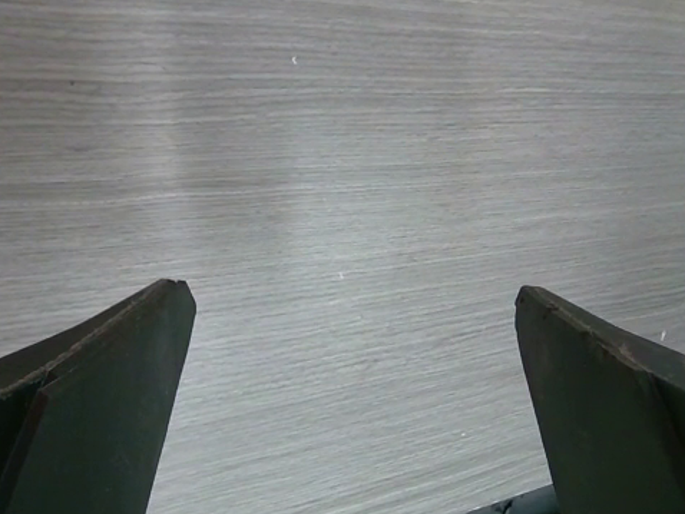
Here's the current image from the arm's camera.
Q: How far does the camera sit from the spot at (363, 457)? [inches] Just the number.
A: 13.6
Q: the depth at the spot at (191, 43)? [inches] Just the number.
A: 10.6
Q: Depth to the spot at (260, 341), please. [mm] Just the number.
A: 308
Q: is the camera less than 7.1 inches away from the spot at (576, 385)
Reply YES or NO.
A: YES
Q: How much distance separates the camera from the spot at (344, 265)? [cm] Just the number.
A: 31.9
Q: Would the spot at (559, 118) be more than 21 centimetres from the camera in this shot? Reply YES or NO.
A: YES
